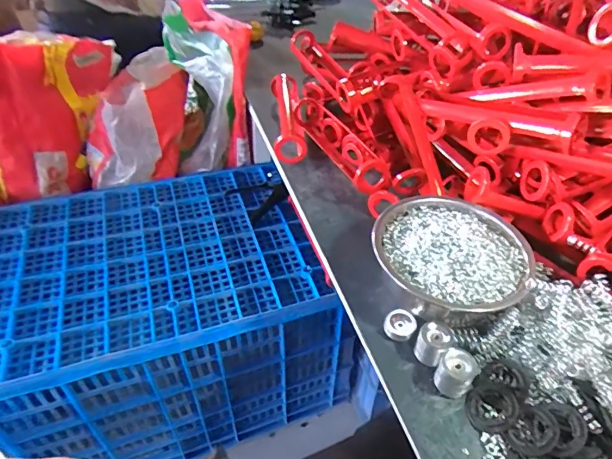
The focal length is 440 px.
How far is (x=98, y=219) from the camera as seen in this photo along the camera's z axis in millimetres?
965

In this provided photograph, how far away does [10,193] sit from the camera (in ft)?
3.43

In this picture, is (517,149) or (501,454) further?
(517,149)

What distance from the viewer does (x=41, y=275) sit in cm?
83.0

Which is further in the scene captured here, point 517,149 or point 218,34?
point 218,34

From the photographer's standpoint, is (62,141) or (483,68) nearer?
(483,68)

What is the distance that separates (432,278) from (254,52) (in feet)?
2.99

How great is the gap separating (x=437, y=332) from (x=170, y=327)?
467mm

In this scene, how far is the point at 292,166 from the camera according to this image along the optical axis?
0.75 meters

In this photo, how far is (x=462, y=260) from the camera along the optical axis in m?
0.48

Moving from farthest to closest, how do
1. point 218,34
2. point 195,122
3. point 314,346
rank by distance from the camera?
point 195,122
point 218,34
point 314,346

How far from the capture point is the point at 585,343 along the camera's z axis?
406 mm

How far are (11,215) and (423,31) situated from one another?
900 millimetres

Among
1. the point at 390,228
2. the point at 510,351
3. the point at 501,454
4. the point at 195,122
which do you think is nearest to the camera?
the point at 501,454

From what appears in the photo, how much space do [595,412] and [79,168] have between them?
1155 mm

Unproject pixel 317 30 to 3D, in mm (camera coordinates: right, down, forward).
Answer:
(39, -608, 1337)

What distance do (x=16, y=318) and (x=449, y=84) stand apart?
0.80 meters

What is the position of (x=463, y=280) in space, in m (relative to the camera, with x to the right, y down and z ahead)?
(0.172, 0.056, 0.462)

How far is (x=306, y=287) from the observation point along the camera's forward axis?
798mm

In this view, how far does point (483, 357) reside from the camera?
1.513 ft

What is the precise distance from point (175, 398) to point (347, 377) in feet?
1.22

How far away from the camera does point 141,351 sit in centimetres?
70.4

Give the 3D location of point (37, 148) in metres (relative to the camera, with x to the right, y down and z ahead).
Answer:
(-0.621, -0.189, 1.073)
